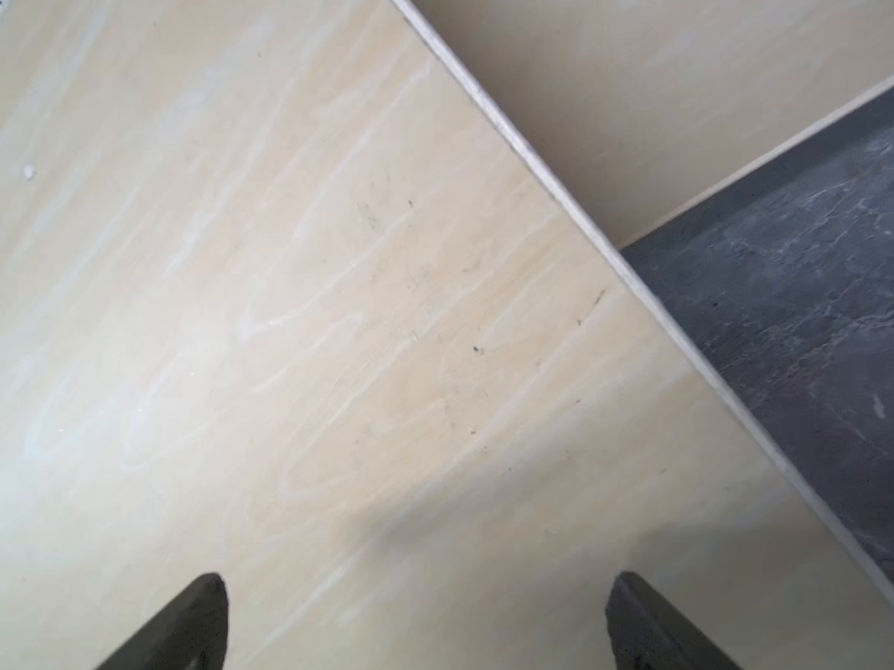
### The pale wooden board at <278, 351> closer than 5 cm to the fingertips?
no

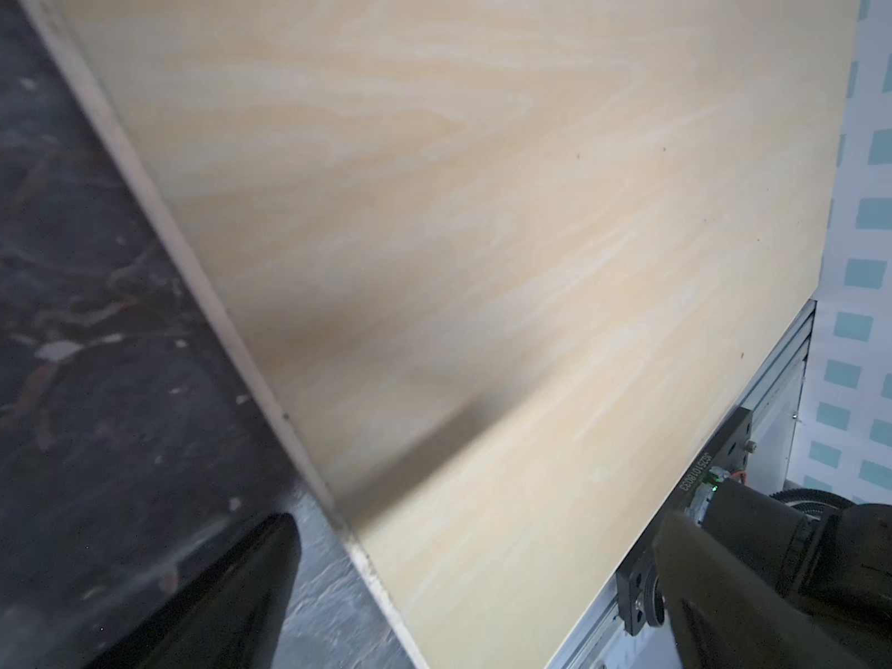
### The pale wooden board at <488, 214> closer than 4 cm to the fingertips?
no

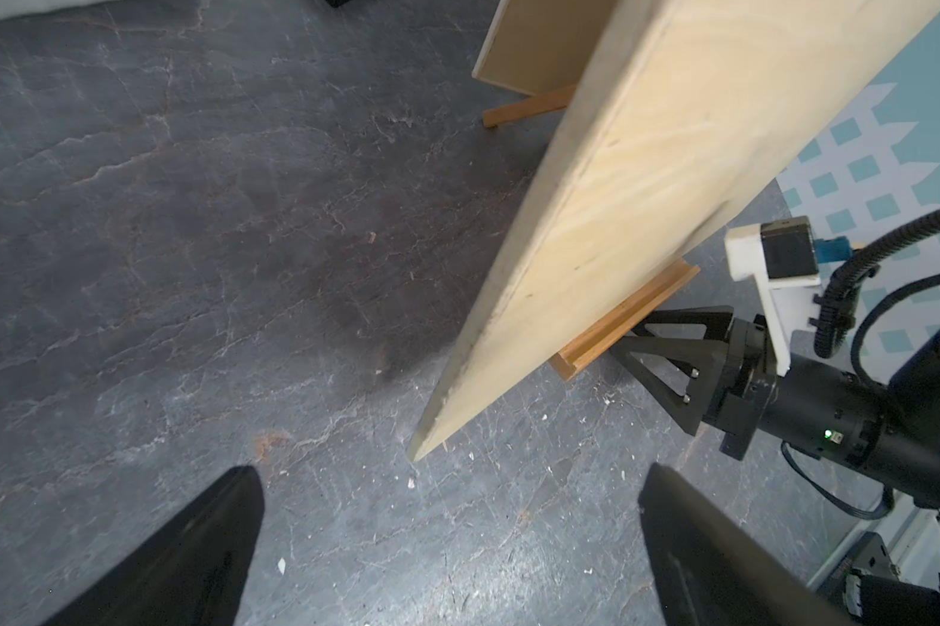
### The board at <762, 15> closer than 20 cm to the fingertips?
yes

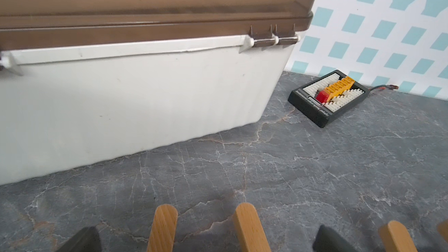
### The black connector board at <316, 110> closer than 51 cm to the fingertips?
yes

